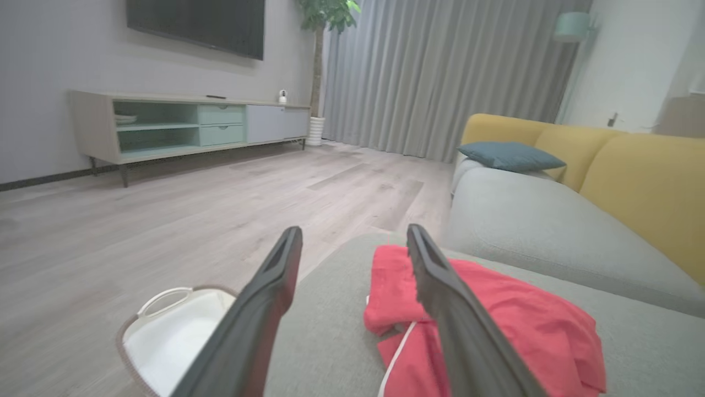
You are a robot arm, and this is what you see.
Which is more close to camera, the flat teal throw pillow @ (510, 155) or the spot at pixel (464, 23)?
the flat teal throw pillow @ (510, 155)
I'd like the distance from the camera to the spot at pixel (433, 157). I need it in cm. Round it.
~374 cm
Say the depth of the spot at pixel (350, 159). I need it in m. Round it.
~3.04 m
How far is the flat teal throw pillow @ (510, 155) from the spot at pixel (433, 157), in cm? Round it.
~217 cm
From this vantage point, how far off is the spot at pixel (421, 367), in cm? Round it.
~21 cm
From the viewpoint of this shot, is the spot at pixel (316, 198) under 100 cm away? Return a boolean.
false
